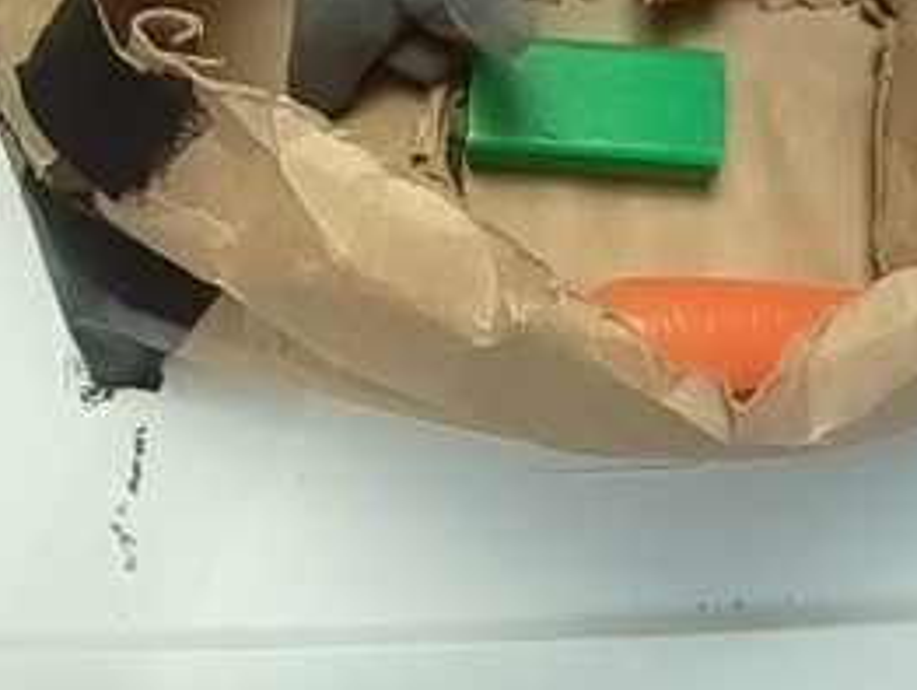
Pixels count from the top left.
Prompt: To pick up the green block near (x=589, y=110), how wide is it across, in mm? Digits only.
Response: 32

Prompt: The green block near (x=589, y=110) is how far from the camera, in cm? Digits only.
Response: 27.7

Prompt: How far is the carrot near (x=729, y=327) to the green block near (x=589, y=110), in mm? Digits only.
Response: 62

